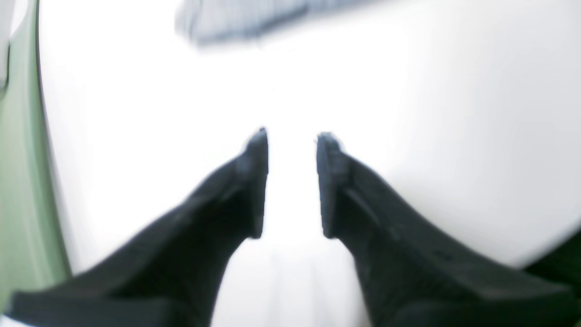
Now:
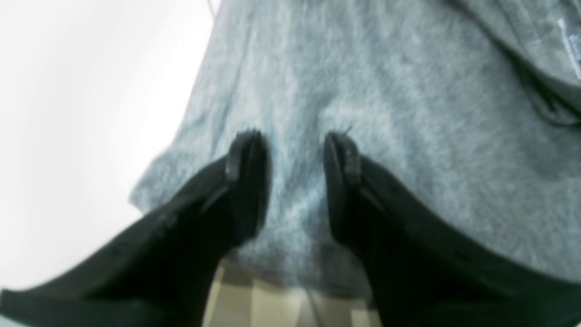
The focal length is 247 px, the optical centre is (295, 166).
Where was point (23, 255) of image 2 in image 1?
[142, 95]
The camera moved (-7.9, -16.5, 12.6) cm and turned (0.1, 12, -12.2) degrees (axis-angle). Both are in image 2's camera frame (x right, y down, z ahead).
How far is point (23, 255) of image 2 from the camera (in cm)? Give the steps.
Same point in image 1: (142, 95)
Lens distortion: too large to triangulate
Depth by eye ≈ 11.6 cm
